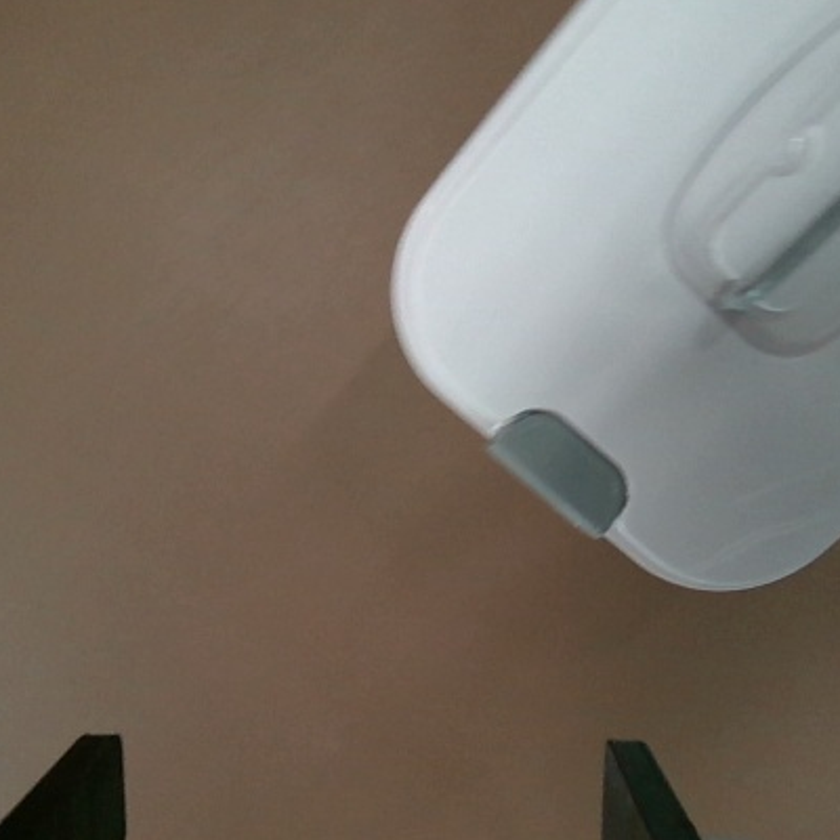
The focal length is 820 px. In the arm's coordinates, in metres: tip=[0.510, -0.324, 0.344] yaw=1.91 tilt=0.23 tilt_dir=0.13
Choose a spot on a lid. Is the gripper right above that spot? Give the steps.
Lid: pixel (754, 240)
Going straight down, the gripper lands at: (428, 373)
Gap right in the picture ≈ 0.136 m
Gap up in the picture ≈ 0.087 m
Picture right, in the arm's axes = (cos(yaw), sin(yaw)) = (cos(1.91), sin(1.91)) = (-0.333, 0.943)
Picture up, in the arm's axes = (-sin(yaw), cos(yaw)) = (-0.943, -0.333)
Move = gap right × picture right + gap up × picture up = 0.136 × (-0.333, 0.943) + 0.087 × (-0.943, -0.333) = (-0.127, 0.099) m
Goal = tip + move = (0.510, -0.324) + (-0.127, 0.099) = (0.383, -0.225) m
Distance to move = √((-0.127)² + 0.099²) = 0.161 m
Lined up (within 0.02 m)? 0.161 ≥ 0.02, so no
